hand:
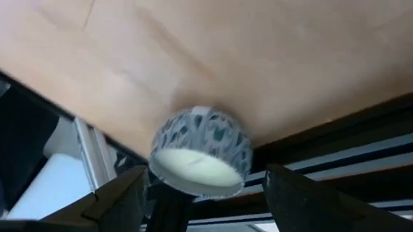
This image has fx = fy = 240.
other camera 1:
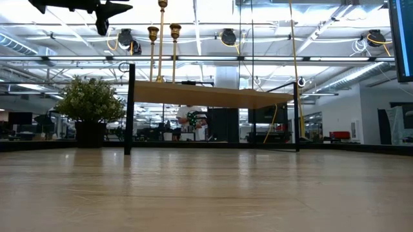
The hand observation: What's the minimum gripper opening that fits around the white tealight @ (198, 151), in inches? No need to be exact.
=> 2
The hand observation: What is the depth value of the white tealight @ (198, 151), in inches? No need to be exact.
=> 4
